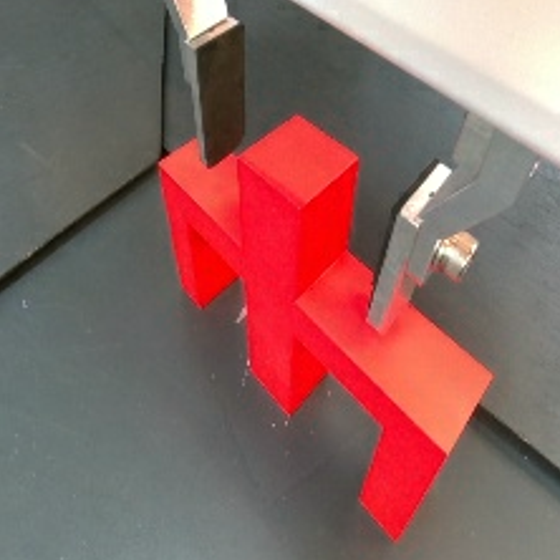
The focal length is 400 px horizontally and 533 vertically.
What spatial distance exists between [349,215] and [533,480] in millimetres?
132

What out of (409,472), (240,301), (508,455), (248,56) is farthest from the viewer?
(248,56)

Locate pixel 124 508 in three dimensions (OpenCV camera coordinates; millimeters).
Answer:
(-70, 77, 173)

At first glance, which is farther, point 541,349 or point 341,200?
point 541,349

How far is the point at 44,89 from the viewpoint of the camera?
251 mm

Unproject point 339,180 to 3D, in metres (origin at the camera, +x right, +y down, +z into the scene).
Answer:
(0.020, -0.025, 0.134)

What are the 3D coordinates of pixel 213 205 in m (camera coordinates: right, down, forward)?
(-0.030, -0.025, 0.176)

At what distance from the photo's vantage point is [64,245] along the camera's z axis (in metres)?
0.258

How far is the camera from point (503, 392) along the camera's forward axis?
0.189 metres

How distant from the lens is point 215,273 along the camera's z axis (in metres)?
0.229

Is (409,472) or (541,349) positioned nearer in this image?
(409,472)

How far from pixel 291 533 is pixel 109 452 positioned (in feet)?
0.298

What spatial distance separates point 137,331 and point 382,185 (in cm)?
15.2

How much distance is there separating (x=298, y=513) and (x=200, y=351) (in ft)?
0.274

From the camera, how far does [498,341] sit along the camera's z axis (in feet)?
0.631

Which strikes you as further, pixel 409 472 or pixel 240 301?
pixel 240 301

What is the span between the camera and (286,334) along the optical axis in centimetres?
16.6

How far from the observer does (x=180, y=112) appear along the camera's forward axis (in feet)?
0.969

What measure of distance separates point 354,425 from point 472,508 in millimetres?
58

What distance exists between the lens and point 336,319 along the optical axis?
0.145m

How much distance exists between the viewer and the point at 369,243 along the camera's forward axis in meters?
0.227

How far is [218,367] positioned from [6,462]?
0.348 ft

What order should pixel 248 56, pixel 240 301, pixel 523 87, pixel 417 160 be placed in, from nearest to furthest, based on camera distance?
pixel 523 87
pixel 417 160
pixel 240 301
pixel 248 56
